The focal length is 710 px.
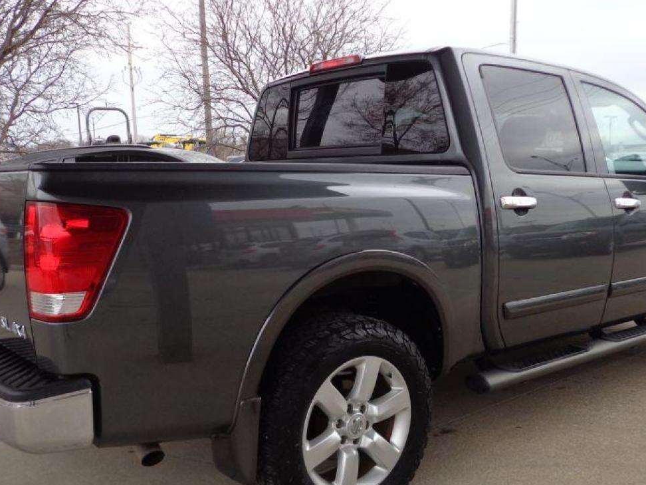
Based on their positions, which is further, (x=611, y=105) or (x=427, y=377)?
(x=611, y=105)

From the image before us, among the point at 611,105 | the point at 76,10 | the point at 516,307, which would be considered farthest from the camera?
the point at 76,10

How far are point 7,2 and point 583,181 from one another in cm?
700

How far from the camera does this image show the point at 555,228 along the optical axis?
11.1ft

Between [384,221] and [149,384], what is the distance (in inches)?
42.2

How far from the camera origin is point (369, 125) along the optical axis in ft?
11.7

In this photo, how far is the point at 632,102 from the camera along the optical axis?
4227 mm

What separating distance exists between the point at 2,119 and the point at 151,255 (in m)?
7.77

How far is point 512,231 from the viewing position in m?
3.18

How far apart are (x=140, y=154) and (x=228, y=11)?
24.2 ft

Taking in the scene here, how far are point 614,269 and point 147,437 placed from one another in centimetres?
260

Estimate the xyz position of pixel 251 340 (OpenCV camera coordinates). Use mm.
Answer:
(-238, 330, 2374)

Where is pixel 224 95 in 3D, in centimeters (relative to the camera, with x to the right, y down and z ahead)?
(-197, -295, 1453)

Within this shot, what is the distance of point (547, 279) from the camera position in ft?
11.0

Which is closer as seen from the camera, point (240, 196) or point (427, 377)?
point (240, 196)

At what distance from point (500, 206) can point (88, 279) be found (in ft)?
5.99

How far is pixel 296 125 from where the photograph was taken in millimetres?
4050

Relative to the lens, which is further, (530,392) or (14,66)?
(14,66)

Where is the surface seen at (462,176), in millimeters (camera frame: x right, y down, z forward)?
(605, -285, 3086)

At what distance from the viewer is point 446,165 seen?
3190 mm

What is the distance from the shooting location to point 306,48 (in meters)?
14.2

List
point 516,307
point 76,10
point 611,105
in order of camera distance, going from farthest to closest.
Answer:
point 76,10, point 611,105, point 516,307

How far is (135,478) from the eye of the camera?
3226mm
